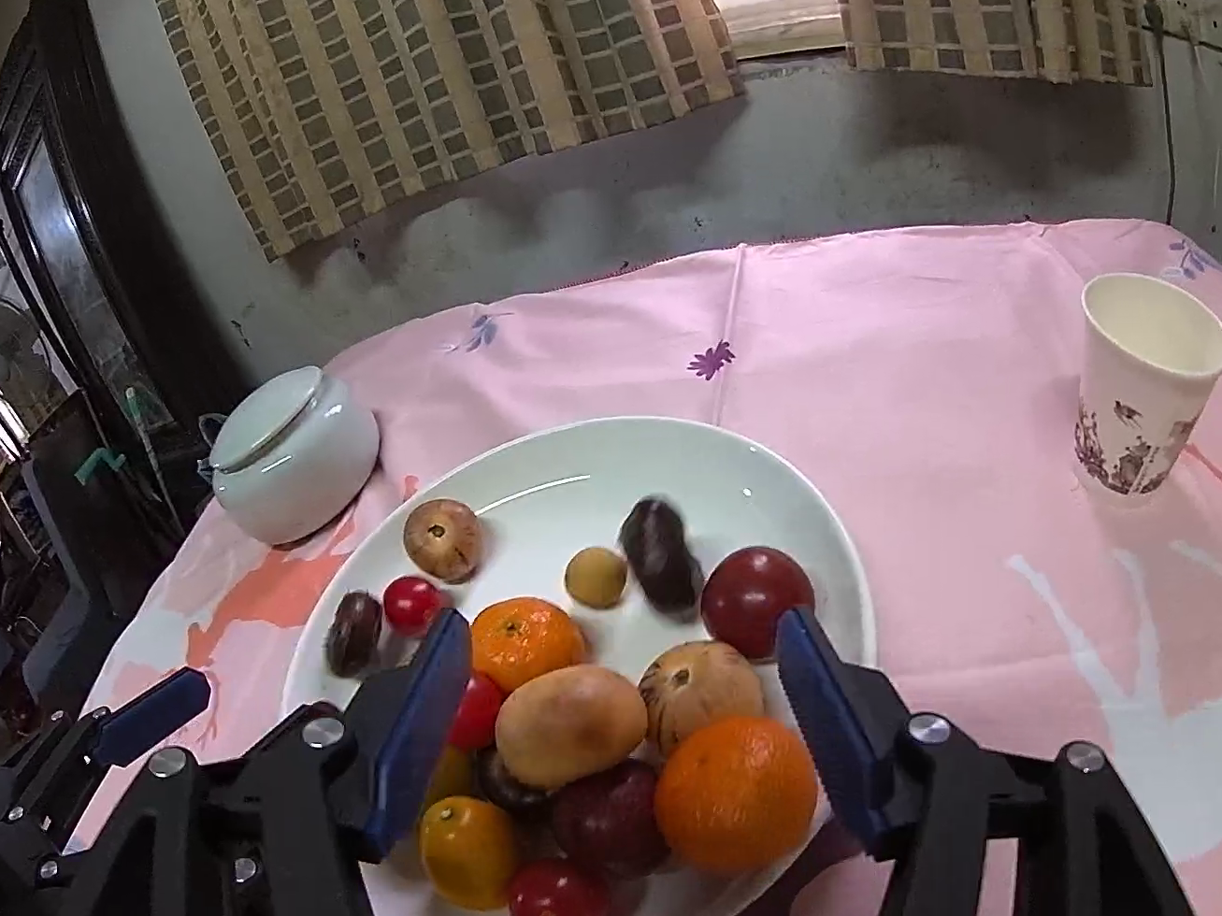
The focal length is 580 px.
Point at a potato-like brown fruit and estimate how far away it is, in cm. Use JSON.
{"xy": [445, 536], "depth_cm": 26.7}
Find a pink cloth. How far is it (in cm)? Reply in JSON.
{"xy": [845, 384], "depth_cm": 29.4}
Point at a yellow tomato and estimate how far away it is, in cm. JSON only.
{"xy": [466, 836], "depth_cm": 14.4}
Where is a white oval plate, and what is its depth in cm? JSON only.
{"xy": [549, 494], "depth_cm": 29.4}
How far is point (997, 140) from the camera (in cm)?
62.9
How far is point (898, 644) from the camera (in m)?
0.192
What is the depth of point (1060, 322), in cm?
26.5
